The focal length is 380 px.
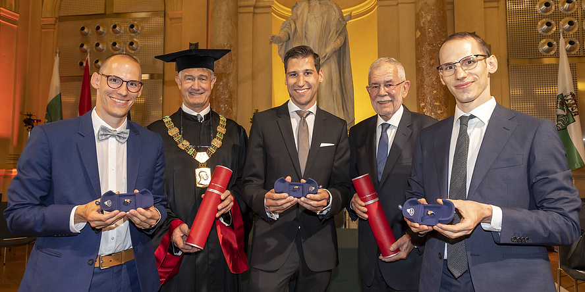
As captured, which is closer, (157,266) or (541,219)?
(541,219)

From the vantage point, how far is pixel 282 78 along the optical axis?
9.61m

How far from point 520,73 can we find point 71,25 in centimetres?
1081

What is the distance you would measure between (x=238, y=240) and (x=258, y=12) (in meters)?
7.60

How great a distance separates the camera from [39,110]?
960 centimetres

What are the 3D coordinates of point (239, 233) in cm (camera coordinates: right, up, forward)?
(-38, -63, 276)

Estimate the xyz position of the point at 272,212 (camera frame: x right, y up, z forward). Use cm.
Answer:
(-12, -38, 218)

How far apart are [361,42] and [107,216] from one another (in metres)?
8.50

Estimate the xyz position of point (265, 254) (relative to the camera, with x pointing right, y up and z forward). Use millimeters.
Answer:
(-161, -641, 2236)

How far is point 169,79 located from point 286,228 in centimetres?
795

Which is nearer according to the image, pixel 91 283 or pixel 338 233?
pixel 91 283

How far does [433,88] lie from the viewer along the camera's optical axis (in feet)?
22.0

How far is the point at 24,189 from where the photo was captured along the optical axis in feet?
6.04

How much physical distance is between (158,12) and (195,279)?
334 inches

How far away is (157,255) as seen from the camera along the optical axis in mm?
2514

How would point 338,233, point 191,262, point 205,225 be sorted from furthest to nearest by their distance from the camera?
point 338,233 > point 191,262 > point 205,225

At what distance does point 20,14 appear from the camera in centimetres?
945

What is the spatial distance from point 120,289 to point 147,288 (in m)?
0.15

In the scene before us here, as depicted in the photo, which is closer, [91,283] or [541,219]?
[541,219]

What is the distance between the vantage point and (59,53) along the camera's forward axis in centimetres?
971

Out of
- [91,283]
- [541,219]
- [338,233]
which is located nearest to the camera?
[541,219]

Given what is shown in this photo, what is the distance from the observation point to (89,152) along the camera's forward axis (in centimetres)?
199

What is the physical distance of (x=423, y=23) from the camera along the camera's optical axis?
23.3 ft
